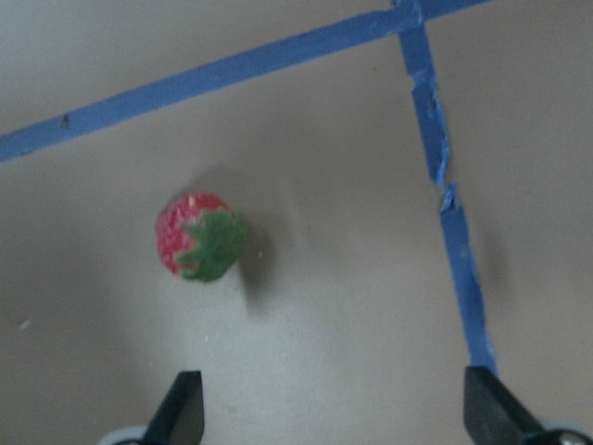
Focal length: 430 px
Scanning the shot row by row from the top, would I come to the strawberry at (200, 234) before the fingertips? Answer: yes
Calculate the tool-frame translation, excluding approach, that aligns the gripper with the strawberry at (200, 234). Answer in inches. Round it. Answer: 2 inches left, 2 inches up
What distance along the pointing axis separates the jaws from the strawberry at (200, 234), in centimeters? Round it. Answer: 2 centimeters
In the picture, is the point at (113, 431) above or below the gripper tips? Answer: below
